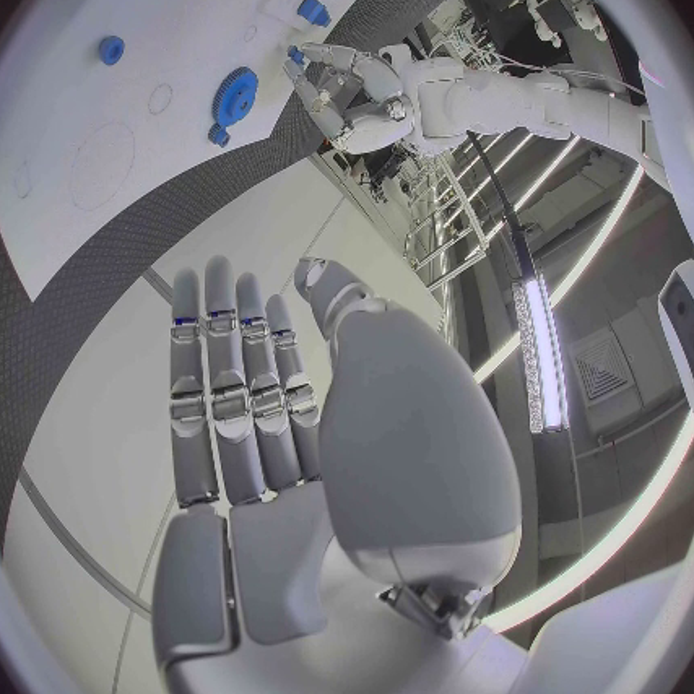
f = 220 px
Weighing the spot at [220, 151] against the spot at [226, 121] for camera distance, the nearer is the spot at [226, 121].
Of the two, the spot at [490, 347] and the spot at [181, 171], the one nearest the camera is the spot at [181, 171].
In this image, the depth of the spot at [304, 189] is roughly 95.1 cm.
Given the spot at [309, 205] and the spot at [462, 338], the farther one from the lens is the spot at [462, 338].
